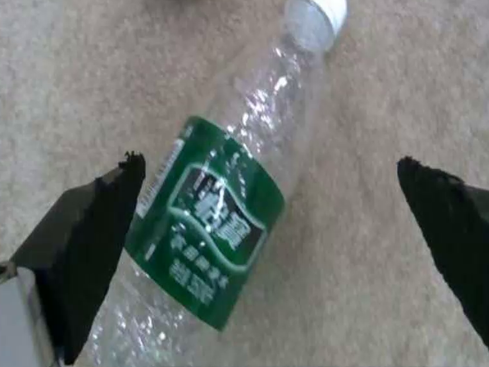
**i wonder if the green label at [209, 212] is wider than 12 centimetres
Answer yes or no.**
No

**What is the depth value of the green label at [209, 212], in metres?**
0.127 metres

